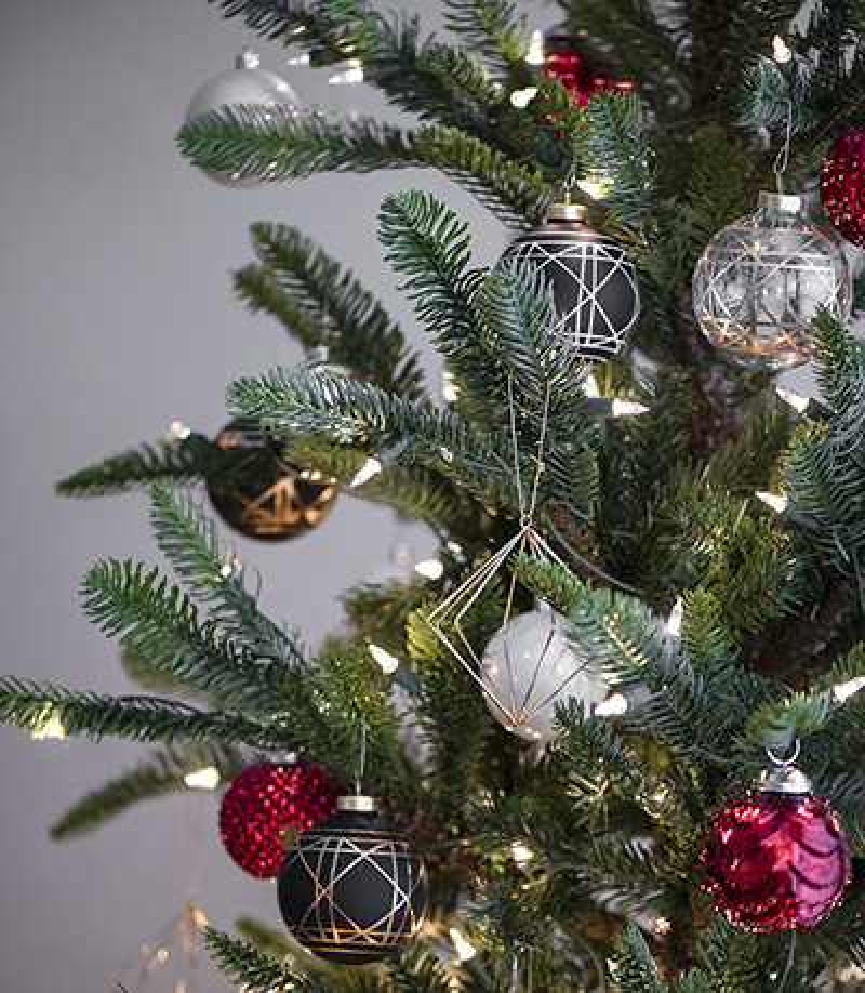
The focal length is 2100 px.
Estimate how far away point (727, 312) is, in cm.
114.0
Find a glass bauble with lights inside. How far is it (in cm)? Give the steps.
Location: (768, 284)
Endpoints: (734, 362), (803, 200)
Size in pixels = √((803 − 734)² + (362 − 200)²) = 176 px
Real size ≈ 9.5 cm
Distance from the camera = focal length × real size ÷ size in pixels = 2100 × 9.5 ÷ 176 = 113.4 cm
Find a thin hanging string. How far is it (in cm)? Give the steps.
Location: (539, 457)
Endpoints: (509, 375), (526, 526)
Size in pixels = √((526 − 509)² + (526 − 375)²) = 152 px
Real size ≈ 8.5 cm
Distance from the camera = focal length × real size ÷ size in pixels = 2100 × 8.5 ÷ 152 = 117.4 cm
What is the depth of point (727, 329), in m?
1.144
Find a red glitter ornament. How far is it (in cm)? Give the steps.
Location: (777, 855)
Endpoints: (764, 929), (790, 766)
Size in pixels = √((790 − 764)² + (929 − 766)²) = 165 px
Real size ≈ 8.0 cm
Distance from the camera = focal length × real size ÷ size in pixels = 2100 × 8.0 ÷ 165 = 101.8 cm
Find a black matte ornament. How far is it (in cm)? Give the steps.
Location: (353, 885)
Endpoints: (351, 963), (355, 797)
Size in pixels = √((355 − 351)² + (963 − 797)²) = 166 px
Real size ≈ 9.3 cm
Distance from the camera = focal length × real size ÷ size in pixels = 2100 × 9.3 ÷ 166 = 117.7 cm
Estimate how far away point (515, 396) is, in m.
1.098
